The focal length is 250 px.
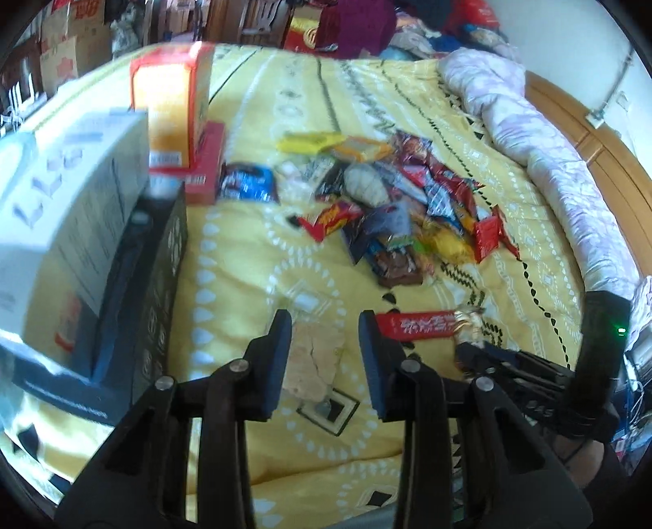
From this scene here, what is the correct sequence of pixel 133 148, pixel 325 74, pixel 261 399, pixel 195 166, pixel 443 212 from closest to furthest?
pixel 261 399, pixel 133 148, pixel 195 166, pixel 443 212, pixel 325 74

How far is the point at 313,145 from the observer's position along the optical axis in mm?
314

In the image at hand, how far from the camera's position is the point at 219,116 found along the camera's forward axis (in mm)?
354

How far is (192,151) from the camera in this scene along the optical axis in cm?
23.8

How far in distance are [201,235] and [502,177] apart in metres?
0.71

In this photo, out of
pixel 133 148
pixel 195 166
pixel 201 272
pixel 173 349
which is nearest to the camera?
pixel 133 148

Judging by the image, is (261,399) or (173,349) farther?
(173,349)

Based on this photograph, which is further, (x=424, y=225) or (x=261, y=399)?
(x=424, y=225)

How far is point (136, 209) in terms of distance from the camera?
0.14 meters

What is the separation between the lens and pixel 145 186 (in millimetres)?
152

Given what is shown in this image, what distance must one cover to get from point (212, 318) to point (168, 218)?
0.280ft

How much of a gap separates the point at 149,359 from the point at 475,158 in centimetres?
76.7

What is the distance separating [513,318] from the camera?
0.28 metres

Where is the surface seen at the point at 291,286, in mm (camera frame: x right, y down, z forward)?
(-26, 23, 226)

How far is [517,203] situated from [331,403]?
0.63 metres

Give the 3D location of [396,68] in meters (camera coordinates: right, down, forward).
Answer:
(0.382, -0.973, 0.955)

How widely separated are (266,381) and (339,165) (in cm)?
30.6

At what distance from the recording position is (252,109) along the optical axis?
1.298ft

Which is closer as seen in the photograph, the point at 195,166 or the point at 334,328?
the point at 334,328

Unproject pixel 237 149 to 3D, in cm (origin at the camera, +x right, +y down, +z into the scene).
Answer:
(-11.8, -15.7, 31.7)

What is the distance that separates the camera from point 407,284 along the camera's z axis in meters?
0.27

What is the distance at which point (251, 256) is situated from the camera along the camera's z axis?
23.0 cm

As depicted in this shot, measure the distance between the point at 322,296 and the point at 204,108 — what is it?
257 millimetres
